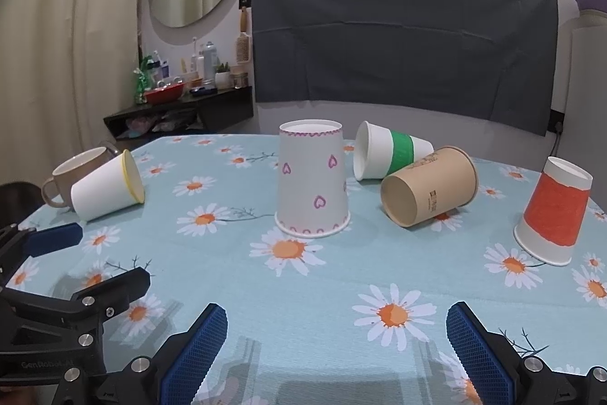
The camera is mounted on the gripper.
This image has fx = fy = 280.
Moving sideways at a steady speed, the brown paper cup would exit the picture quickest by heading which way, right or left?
right

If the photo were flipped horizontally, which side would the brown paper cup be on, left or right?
left

